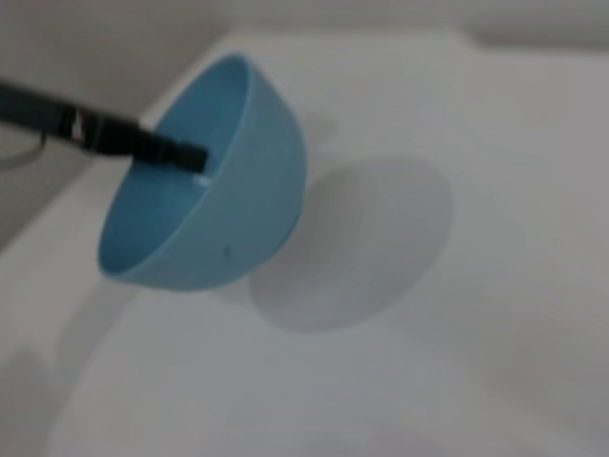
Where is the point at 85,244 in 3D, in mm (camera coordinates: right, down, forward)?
(-246, 16, 632)

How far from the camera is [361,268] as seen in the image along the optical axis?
39.4cm

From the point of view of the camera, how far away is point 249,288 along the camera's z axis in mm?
437

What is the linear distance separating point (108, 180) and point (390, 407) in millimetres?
516

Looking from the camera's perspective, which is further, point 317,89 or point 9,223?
point 9,223

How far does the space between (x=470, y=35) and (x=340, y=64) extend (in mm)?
156

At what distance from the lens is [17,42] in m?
0.952

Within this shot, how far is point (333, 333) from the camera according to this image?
367 mm

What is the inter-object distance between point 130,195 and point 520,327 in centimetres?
26.1

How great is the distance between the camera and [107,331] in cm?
50.1

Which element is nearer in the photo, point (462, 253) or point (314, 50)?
point (462, 253)

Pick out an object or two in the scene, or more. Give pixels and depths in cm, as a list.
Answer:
- bowl (214, 190): 27.6 cm
- table (494, 285): 33.2 cm

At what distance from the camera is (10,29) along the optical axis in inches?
37.01

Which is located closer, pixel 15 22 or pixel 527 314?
pixel 527 314

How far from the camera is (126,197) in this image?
0.394m

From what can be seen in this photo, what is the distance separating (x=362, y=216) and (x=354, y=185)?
1.56 inches

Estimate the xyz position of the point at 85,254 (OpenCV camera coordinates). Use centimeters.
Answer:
(-24.0, 2.6, 61.6)

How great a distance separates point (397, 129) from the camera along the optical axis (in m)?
0.480
